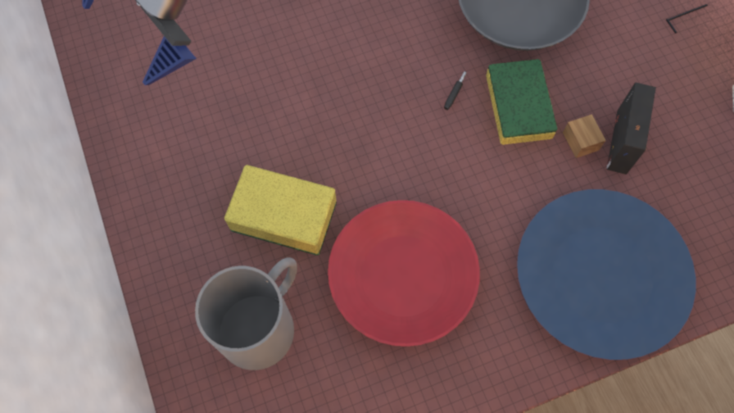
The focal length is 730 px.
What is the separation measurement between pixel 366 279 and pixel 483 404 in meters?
0.189

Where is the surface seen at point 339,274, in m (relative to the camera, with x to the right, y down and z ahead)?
(-0.031, 0.077, 0.827)

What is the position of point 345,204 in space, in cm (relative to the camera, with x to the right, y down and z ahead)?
(-2.6, -0.2, 87.8)

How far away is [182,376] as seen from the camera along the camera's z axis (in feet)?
2.639

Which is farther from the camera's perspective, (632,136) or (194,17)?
(194,17)

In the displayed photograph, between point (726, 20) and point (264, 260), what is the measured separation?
2.248 ft

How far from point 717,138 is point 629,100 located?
0.139 m

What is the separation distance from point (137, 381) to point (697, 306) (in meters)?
0.623

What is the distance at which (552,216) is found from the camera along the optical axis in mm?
855

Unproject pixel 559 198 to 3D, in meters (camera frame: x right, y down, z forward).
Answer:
(0.228, -0.009, 0.861)

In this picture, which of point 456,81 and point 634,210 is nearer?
point 634,210

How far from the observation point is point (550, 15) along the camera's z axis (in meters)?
0.970

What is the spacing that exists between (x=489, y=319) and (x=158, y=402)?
1.236 ft

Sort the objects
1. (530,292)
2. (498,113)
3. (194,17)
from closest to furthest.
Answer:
1. (530,292)
2. (498,113)
3. (194,17)

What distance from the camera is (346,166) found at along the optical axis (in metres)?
0.896

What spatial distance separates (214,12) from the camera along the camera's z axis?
0.982 metres

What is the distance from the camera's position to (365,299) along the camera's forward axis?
82.9cm

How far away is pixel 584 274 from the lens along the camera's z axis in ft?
2.754

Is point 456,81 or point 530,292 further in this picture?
point 456,81

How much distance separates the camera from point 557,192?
88.1cm

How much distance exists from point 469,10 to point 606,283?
392 millimetres

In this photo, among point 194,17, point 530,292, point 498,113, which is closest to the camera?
point 530,292

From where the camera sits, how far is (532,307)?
2.666 feet
